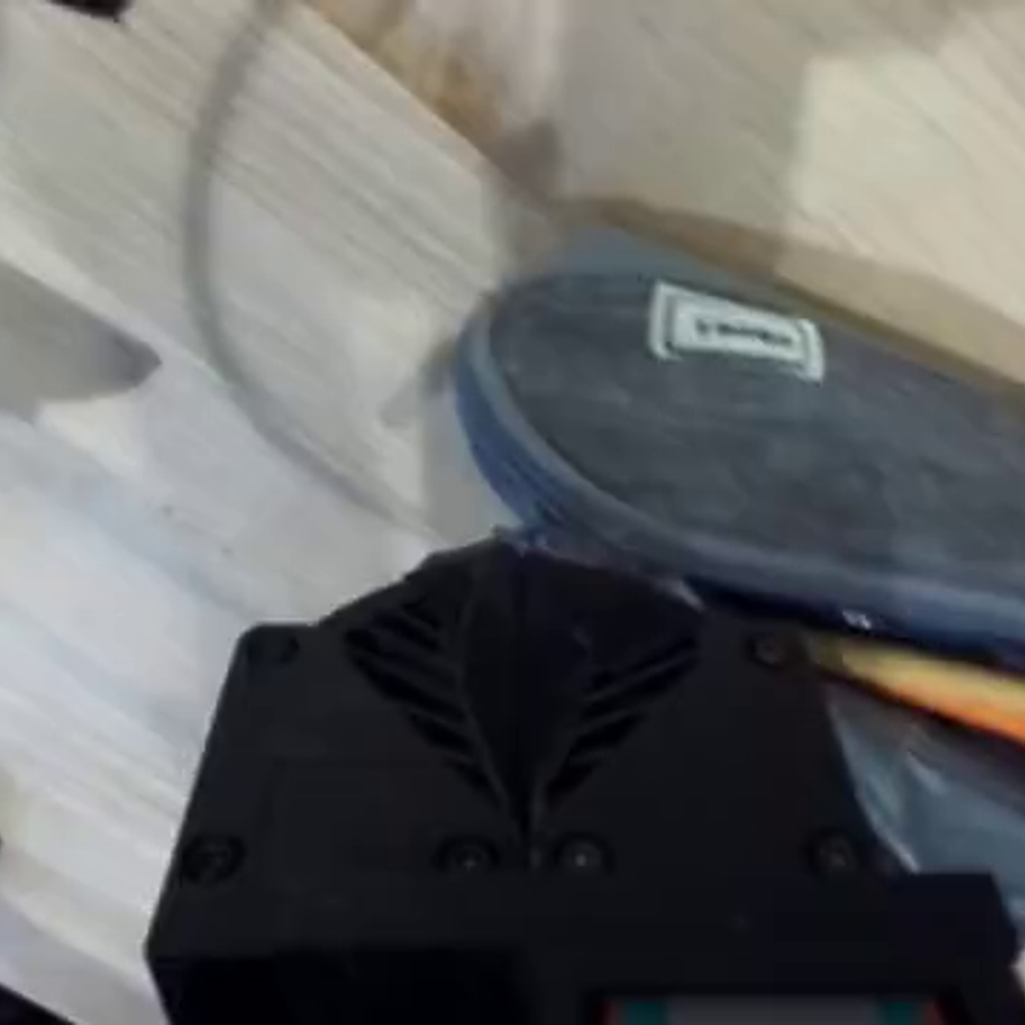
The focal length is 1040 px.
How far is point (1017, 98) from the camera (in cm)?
24.5
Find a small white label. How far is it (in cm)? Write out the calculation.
Location: (701, 323)
Edges: (653, 318), (821, 344)
Size in pixels = sqrt((821 - 653)^2 + (344 - 318)^2) = 170 px
Actual size ≈ 3.8 cm
Depth = focal length * actual size / size in pixels = 1040 * 3.8 / 170 = 23.2 cm
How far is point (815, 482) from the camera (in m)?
0.203
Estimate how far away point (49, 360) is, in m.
0.288
